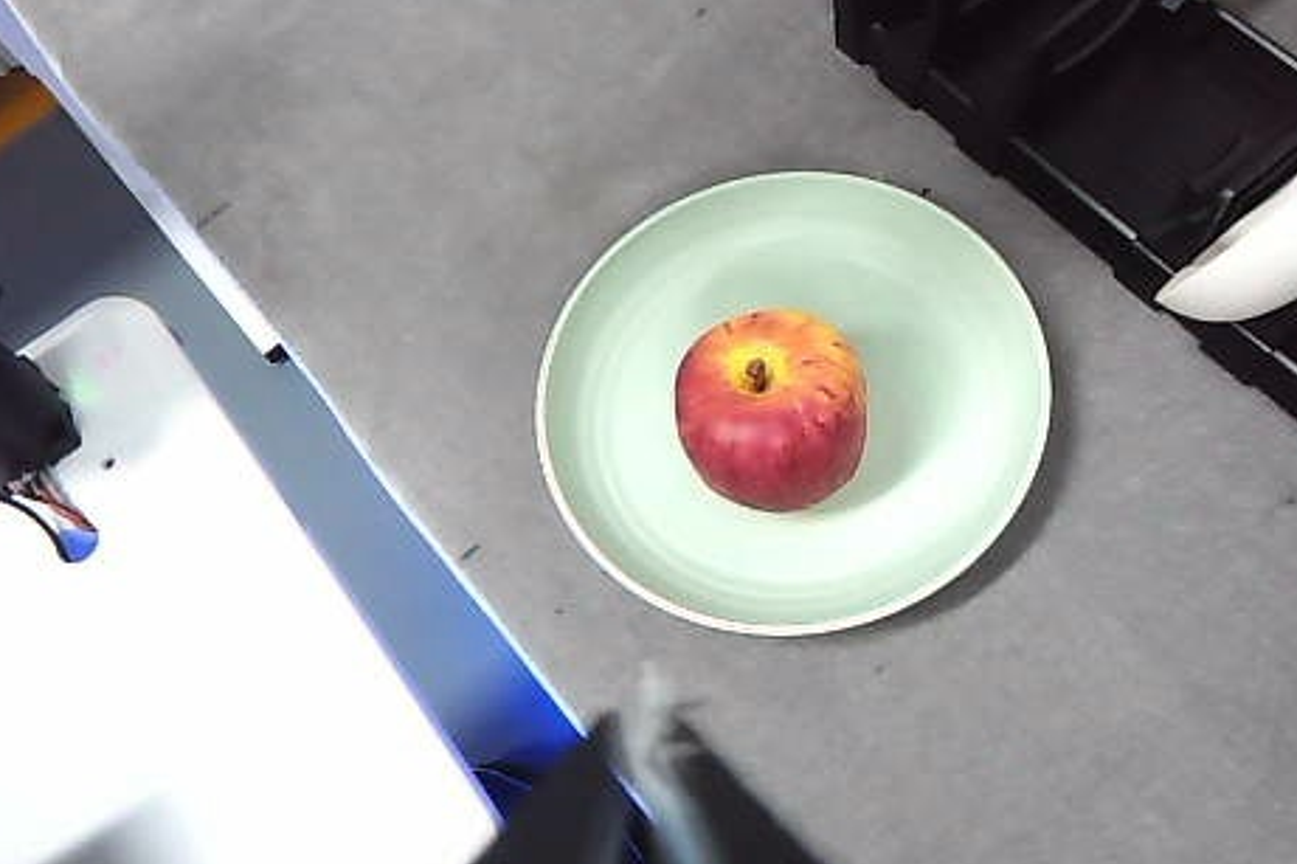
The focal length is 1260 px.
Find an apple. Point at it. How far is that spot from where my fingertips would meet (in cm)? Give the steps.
Where the fingertips would meet: pixel (643, 744), depth: about 13.4 cm
Apple: pixel (769, 392), depth: about 44.9 cm
Forward = object depth - fingertip depth = 44.9 - 13.4 = 31.5 cm
Right of the fingertips: about 4.5 cm
Down from the fingertips: about -6.4 cm
Straight-line distance = sqrt(forward^2 + right^2 + down^2) = sqrt(31.5^2 + 4.5^2 + (-6.4)^2) = 32.5 cm
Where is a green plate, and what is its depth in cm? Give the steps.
Position in the image: (842, 249)
Opposite edges: (538, 403), (1048, 403)
Span in pixels = 1048 - 538 = 510 px
Actual span: about 19.8 cm
Distance = focal length * actual span / span in pixels = 1260 * 19.8 / 510 = 48.9 cm
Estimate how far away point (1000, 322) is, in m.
0.50
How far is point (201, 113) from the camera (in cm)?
62.7
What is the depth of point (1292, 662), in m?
0.45
